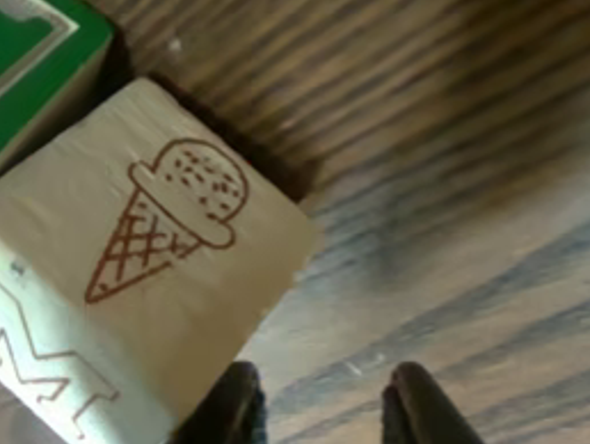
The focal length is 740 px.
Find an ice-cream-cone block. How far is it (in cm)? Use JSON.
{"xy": [129, 250], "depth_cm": 7.7}
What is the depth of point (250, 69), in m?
0.09
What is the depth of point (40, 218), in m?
0.07
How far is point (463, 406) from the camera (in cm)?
11.9
